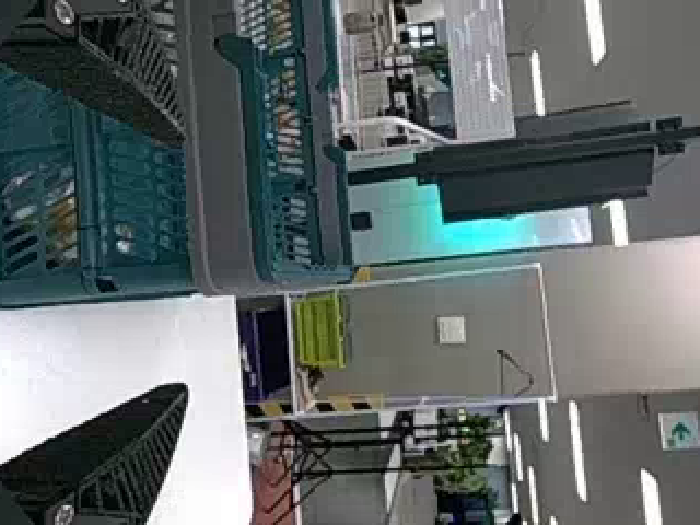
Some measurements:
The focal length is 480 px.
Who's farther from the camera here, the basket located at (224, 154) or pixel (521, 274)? pixel (521, 274)
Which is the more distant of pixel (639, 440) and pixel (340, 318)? pixel (639, 440)
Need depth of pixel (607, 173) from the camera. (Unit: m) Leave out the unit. 1.55
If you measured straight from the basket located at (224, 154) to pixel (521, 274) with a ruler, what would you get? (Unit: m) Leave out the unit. 2.12
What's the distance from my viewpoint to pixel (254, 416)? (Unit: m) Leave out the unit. 2.44
